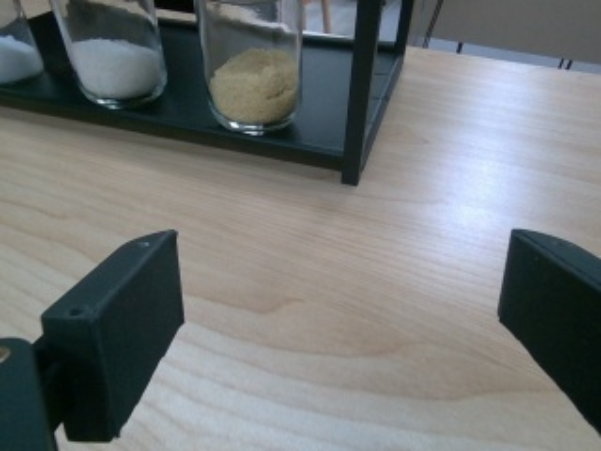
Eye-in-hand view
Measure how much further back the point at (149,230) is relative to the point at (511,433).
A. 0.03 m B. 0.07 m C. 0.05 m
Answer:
B
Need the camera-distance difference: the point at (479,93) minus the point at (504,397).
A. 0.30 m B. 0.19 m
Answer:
B
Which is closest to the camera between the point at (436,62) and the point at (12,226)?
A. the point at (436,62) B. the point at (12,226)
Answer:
B
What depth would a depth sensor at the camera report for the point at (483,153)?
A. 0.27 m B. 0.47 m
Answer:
A
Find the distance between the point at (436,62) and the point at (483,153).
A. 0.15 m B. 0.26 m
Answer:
A
